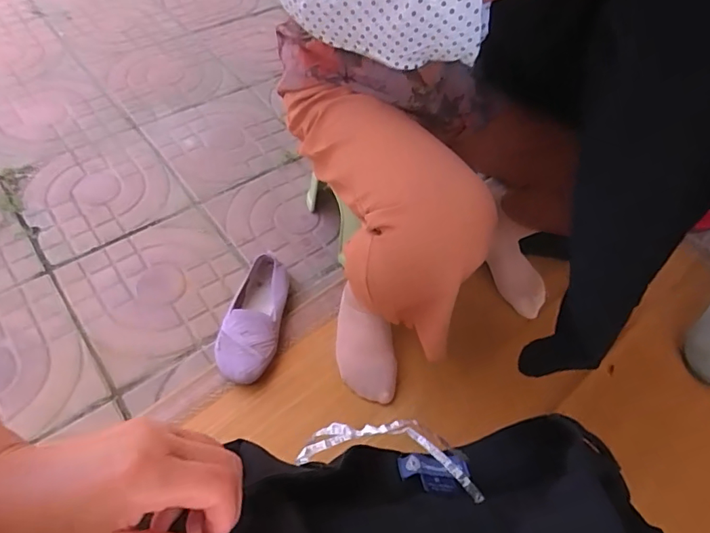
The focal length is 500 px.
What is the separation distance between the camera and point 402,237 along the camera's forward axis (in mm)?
558

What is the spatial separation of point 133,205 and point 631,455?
1053 millimetres

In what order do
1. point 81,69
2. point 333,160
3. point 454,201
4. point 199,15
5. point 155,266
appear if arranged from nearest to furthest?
point 454,201
point 333,160
point 155,266
point 81,69
point 199,15

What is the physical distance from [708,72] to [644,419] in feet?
2.090

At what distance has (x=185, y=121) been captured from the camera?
1258 millimetres

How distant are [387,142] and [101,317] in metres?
0.624

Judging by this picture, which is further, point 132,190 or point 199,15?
point 199,15

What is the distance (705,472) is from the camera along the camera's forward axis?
2.720 feet

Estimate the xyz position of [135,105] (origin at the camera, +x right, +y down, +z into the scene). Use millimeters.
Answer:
(-558, -409, 1277)

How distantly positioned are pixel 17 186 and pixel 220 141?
448mm

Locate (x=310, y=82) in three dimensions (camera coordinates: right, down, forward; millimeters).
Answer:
(-63, -263, 718)

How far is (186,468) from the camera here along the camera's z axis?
0.804ft

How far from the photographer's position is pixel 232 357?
0.817m

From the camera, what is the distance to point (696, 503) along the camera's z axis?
80.9 centimetres

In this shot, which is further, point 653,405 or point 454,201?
point 653,405

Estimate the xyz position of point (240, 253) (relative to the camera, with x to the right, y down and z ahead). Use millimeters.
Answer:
(-229, -25, 1004)

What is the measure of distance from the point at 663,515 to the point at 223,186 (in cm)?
101.5

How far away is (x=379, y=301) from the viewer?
2.307 feet

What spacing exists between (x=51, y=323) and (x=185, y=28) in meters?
1.049

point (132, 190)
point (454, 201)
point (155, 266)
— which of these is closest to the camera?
point (454, 201)

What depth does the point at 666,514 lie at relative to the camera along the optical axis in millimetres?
801

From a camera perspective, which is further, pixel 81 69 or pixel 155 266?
pixel 81 69

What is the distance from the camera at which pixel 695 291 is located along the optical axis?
100.9 cm
